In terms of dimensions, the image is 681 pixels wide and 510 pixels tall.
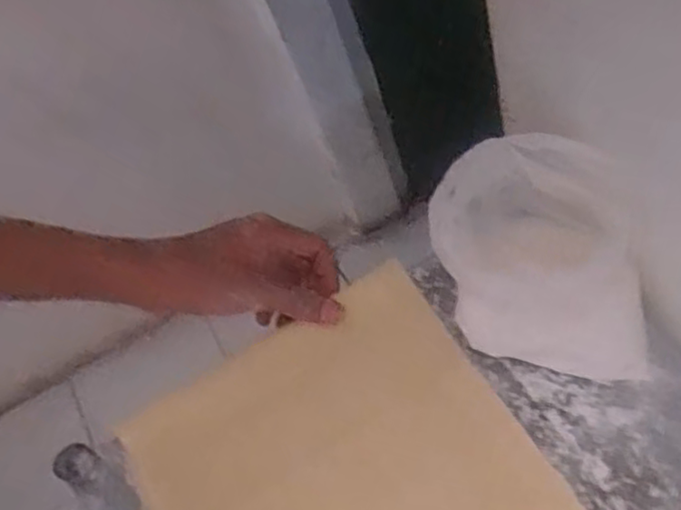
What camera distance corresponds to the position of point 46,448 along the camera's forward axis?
144.0 centimetres

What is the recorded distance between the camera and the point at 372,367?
0.481 meters

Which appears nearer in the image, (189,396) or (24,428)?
(189,396)

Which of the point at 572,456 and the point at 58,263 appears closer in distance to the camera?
the point at 572,456

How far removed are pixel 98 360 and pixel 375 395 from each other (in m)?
1.137

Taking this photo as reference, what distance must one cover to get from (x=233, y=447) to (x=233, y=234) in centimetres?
14.3

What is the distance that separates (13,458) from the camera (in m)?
1.422

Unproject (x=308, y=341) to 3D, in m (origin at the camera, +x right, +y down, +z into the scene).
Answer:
(-0.020, 0.063, 0.504)

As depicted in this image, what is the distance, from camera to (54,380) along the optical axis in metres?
1.500

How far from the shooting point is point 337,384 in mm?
482

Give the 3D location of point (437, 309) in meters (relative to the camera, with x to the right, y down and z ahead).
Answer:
(0.073, 0.041, 0.512)

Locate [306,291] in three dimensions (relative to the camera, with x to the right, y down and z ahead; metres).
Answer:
(-0.022, 0.027, 0.505)

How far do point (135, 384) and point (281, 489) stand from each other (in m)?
1.098

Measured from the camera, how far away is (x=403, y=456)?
0.441 m

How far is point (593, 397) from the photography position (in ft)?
1.408

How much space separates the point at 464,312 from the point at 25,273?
0.268 meters

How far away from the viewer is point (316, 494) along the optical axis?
0.444 m

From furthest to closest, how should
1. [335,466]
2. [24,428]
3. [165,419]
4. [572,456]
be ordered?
[24,428] > [165,419] > [335,466] > [572,456]

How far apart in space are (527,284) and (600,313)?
53mm

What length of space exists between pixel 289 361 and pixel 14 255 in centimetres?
17.2

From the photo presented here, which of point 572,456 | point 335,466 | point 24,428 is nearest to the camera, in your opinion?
point 572,456

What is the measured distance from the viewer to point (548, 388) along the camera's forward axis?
443 mm
